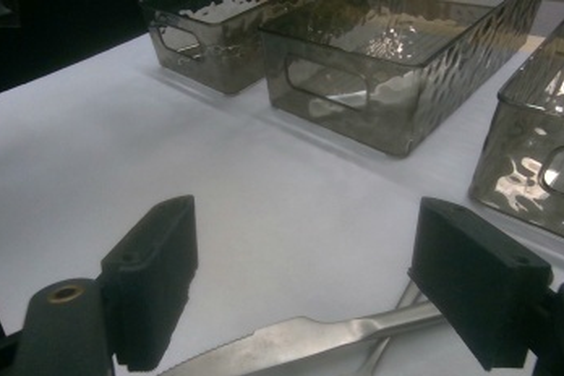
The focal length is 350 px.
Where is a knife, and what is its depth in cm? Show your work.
Pixel: (287, 342)
Opposite edges: (283, 323), (293, 360)
Apparent size = sqrt((293 - 283)^2 + (360 - 323)^2) = 38 px
Physical size: about 1.7 cm
Depth = focal length * physical size / apparent size = 350 * 1.7 / 38 = 15.7 cm
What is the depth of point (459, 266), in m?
0.082
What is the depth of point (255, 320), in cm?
19.8
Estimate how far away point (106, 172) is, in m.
0.311
